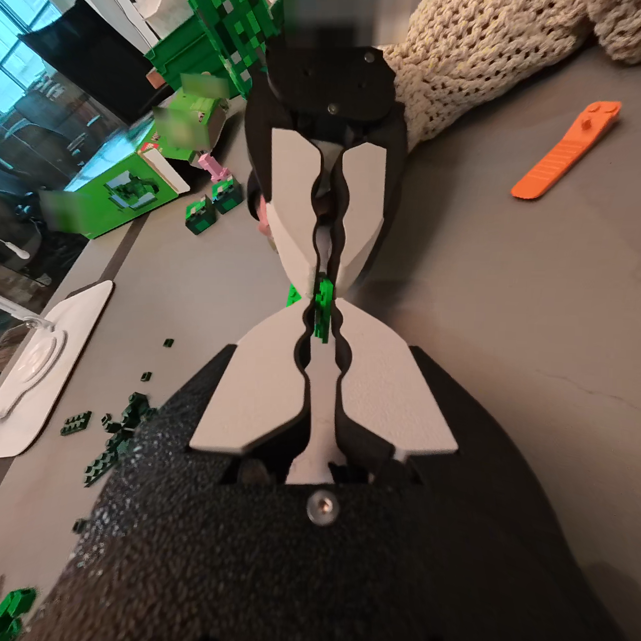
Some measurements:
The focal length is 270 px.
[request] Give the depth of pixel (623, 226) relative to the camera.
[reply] 13 cm.
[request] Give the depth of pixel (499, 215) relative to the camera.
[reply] 17 cm.
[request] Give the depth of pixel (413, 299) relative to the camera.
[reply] 16 cm.
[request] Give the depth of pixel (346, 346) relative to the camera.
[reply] 10 cm.
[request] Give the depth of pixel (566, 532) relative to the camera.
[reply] 9 cm.
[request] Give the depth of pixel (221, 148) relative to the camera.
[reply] 46 cm.
